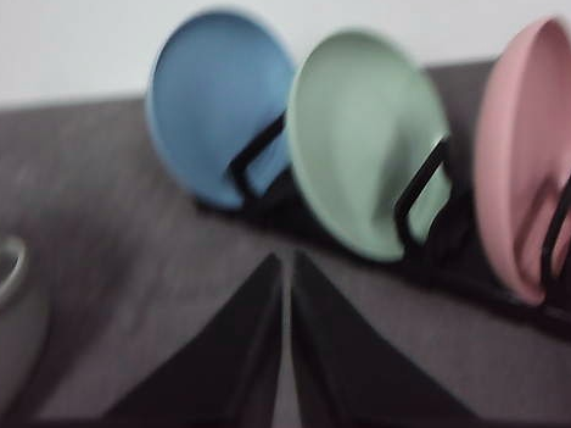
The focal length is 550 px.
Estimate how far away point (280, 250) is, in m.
0.521
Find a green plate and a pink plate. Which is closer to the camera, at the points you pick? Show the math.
Green plate: pixel (364, 121), depth ~ 48.9 cm
Pink plate: pixel (532, 124), depth ~ 42.5 cm
Comparison: 42.5 < 48.9
Answer: pink plate
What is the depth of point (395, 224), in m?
0.470
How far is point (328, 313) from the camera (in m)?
0.095
